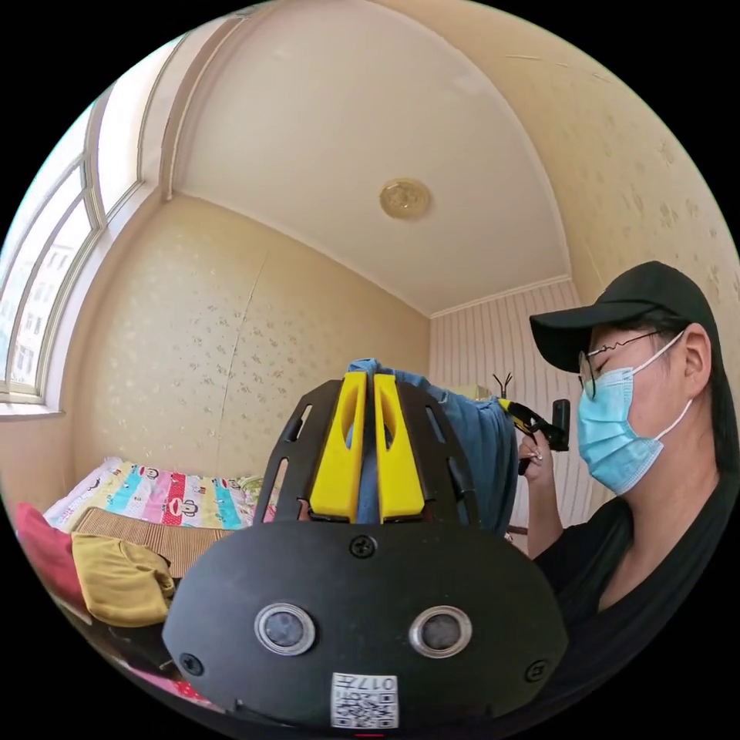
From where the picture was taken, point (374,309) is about 255 centimetres away.
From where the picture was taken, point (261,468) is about 166 centimetres away.
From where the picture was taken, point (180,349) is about 135 centimetres away.
